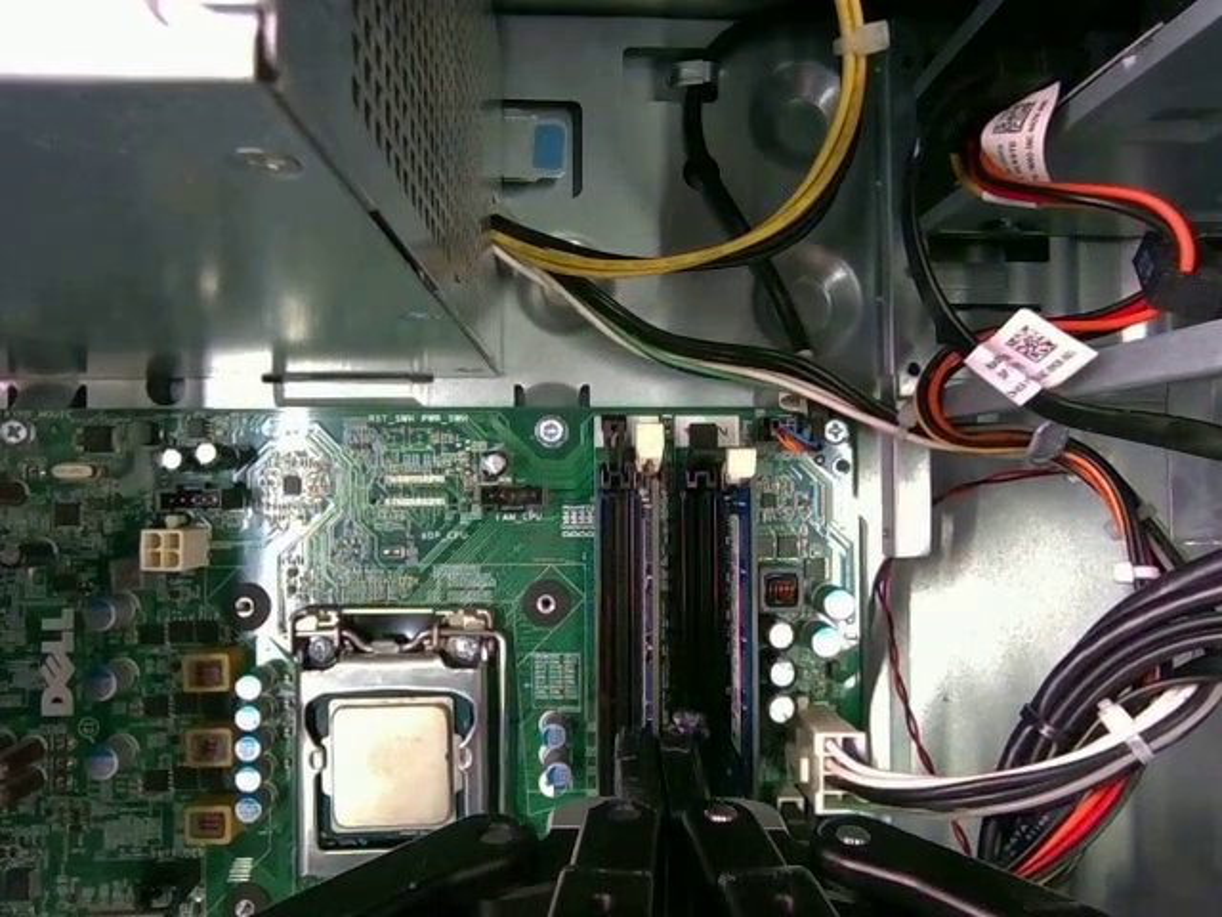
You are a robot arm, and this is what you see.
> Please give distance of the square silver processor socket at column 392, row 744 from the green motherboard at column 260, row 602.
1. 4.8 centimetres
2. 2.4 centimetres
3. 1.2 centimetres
1.
